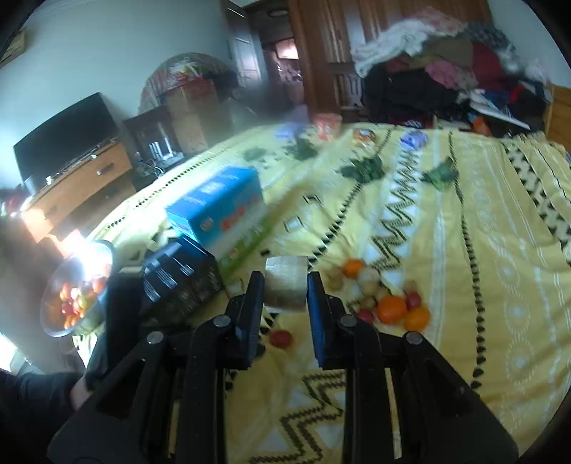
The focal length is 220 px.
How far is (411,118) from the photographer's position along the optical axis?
1.046 m

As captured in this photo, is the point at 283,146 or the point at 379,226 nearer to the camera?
the point at 379,226

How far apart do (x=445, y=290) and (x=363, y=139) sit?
69.1cm

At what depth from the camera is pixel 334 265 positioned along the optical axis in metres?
0.370

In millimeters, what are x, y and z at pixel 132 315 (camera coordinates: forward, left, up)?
(121, 107, -64)

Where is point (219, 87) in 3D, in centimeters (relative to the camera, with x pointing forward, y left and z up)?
(169.1, 57.7, 129.8)

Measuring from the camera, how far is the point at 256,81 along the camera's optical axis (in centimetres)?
210.3

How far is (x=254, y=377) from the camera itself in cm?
23.0

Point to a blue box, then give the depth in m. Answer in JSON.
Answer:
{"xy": [217, 211], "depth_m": 0.336}

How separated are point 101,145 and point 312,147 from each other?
1260mm

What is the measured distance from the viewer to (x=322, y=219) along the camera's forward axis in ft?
1.507

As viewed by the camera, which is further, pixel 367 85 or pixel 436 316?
pixel 367 85

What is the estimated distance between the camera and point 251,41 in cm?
194.0

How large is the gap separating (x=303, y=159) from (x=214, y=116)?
127.5 cm

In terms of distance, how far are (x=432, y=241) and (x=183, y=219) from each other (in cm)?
44.5

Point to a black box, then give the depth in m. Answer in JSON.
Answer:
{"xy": [178, 275], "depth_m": 0.263}

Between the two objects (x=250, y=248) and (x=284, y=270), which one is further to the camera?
(x=250, y=248)

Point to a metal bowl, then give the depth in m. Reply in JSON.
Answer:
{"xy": [104, 250], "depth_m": 0.400}

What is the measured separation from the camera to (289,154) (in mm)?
836

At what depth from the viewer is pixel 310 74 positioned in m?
1.639
